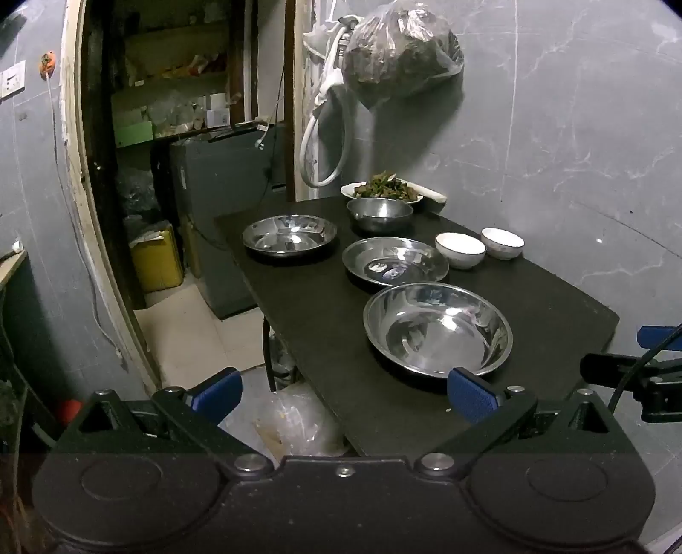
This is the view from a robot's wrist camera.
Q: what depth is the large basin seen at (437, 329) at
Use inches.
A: 14.2 in.
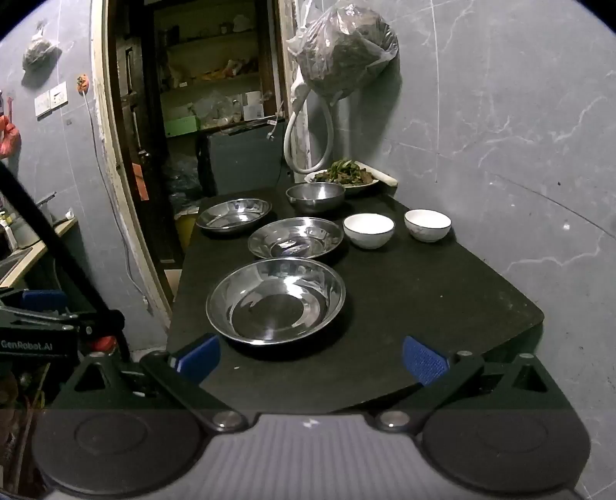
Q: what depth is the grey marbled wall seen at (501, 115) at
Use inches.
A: 12.0 in.
